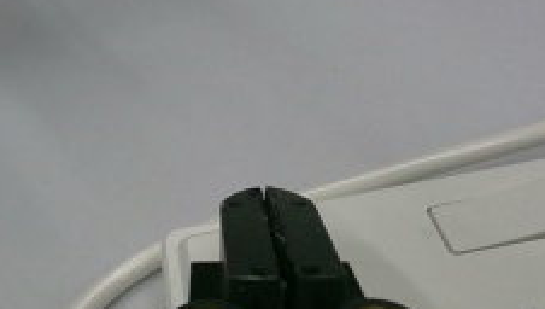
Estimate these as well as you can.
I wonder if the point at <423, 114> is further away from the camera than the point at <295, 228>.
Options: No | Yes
Yes
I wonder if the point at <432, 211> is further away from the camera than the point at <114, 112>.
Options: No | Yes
No
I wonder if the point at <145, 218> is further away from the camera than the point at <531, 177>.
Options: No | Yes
Yes
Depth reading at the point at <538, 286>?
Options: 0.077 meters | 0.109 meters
0.109 meters
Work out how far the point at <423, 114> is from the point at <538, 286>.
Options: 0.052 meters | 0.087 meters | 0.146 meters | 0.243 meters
0.087 meters
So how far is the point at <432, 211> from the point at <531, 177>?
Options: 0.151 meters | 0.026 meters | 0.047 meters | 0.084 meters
0.026 meters
